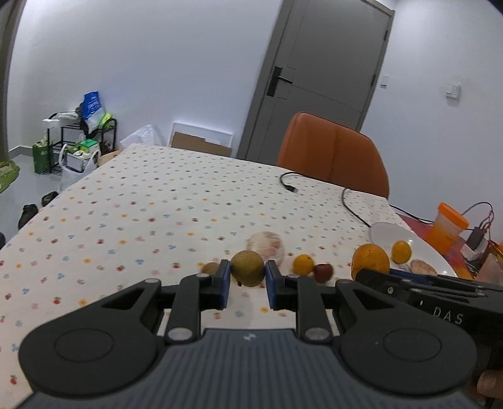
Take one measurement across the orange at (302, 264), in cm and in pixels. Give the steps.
Actual size ≈ 2.4 cm
Opposite edges: (293, 262), (313, 267)
Size in pixels = sqrt((313 - 293)^2 + (267 - 262)^2) = 21 px
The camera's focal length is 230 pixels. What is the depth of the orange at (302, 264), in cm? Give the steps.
Depth = focal length * actual size / size in pixels = 230 * 2.4 / 21 = 26.3 cm
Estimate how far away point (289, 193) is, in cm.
46.2
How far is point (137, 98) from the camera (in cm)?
147.3
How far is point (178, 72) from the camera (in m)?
1.416
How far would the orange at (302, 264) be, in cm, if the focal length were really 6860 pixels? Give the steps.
Depth = focal length * actual size / size in pixels = 6860 * 2.4 / 21 = 784.0 cm
